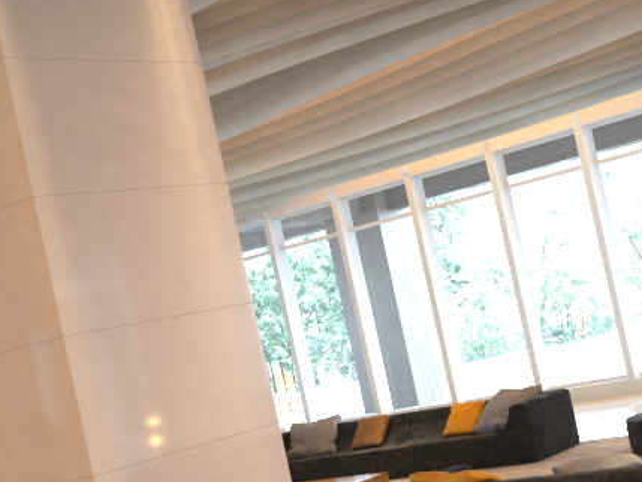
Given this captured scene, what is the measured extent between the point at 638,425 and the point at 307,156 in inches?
216

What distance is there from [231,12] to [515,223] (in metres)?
10.2

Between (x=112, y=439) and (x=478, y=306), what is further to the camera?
(x=478, y=306)

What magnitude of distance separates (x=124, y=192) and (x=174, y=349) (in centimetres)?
77

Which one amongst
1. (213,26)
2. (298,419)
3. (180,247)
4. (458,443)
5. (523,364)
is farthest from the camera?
(523,364)

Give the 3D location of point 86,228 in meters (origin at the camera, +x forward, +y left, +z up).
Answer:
(6.02, 1.06, 0.06)

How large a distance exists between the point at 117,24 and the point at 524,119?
992 cm

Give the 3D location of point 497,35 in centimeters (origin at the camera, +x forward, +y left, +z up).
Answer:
(1146, -151, 176)

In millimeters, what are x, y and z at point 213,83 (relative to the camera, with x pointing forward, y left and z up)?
(9738, 784, 1145)

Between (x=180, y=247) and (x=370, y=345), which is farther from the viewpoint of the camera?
(x=370, y=345)

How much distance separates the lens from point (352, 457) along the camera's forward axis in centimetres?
1367

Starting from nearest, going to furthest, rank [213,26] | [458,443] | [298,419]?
[213,26] < [458,443] < [298,419]

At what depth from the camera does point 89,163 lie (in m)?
6.11

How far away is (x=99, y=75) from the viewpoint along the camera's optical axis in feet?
20.6

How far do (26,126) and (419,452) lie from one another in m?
8.02

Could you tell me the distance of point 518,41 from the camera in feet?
37.8

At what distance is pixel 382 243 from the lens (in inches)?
764

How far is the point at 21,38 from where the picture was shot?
19.6 ft

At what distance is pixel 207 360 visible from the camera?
6.42 m

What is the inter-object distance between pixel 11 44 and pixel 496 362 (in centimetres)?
1326

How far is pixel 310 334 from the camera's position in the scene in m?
20.4

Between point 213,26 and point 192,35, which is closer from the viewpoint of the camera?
point 192,35

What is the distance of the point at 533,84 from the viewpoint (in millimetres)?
13506
